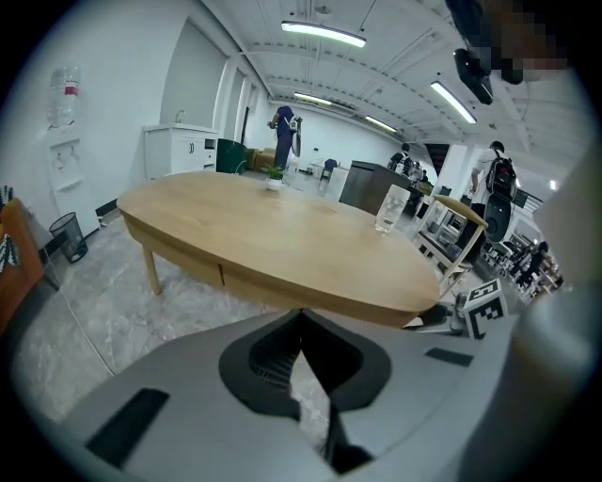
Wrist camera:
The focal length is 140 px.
Compare the depth of the spot at pixel x=216, y=174 and the spot at pixel x=186, y=168; which is closer to the camera? Reply in plain English.
The spot at pixel x=216, y=174 is closer.
Compare the depth of the spot at pixel x=271, y=182 and the spot at pixel x=269, y=216. Which is farther? Reply in plain English.
The more distant is the spot at pixel x=271, y=182.
At which pixel can you see any drawer, and how far away, in centimeters?
x=237, y=280, 22 cm
